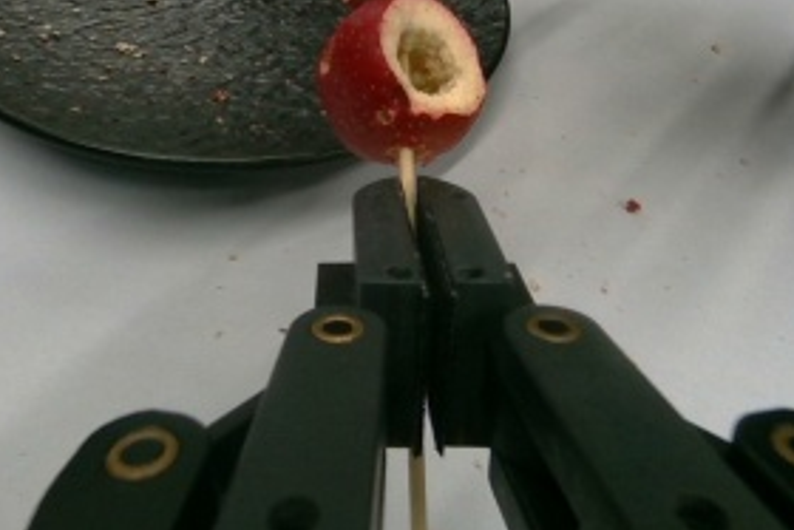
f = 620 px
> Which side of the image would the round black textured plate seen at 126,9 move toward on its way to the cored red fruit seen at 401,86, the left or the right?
Right
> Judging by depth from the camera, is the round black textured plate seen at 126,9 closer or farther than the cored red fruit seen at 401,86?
Farther
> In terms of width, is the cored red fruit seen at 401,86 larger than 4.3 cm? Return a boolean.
False
